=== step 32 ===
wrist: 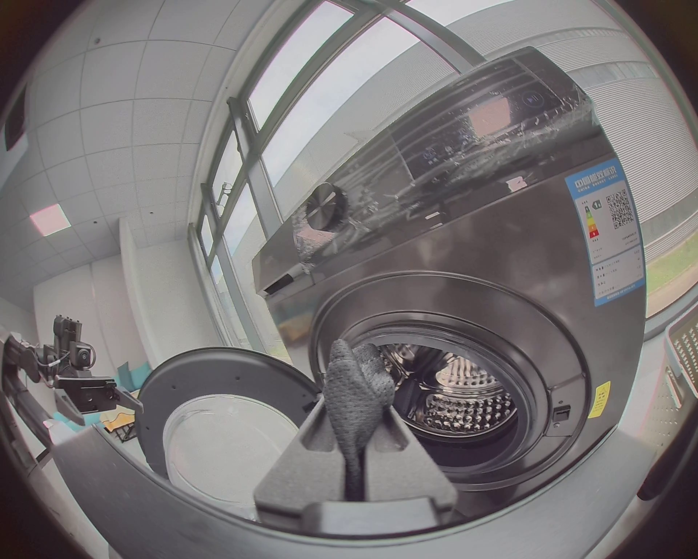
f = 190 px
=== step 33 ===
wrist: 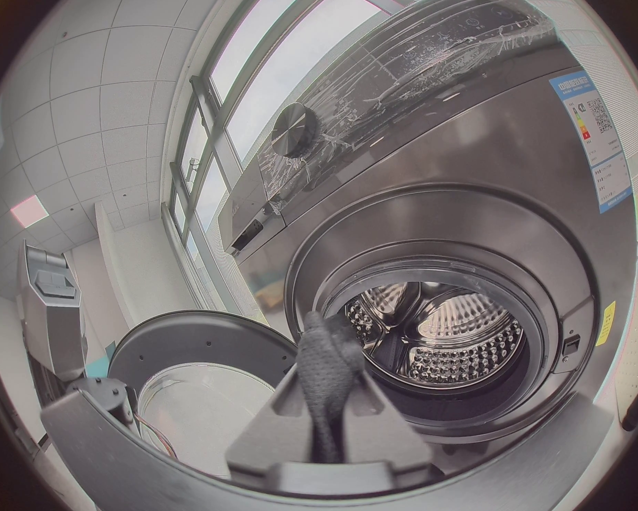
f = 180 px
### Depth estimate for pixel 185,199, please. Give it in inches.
about 89.3 inches

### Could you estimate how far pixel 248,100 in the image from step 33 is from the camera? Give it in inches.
about 41.8 inches

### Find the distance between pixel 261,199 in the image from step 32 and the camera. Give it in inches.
about 52.5 inches

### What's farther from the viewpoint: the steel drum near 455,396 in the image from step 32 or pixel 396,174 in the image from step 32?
the steel drum near 455,396 in the image from step 32

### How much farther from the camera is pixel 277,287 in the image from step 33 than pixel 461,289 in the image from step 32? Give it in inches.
5.6 inches

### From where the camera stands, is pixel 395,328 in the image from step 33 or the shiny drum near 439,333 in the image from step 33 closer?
the shiny drum near 439,333 in the image from step 33

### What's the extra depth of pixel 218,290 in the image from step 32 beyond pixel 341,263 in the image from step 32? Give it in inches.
about 112.5 inches

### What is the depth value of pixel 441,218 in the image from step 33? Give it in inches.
about 5.2 inches

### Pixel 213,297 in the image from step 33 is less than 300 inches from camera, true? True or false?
true

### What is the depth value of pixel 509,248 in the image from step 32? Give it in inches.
about 5.0 inches

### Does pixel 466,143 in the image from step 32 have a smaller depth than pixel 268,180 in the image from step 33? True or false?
true

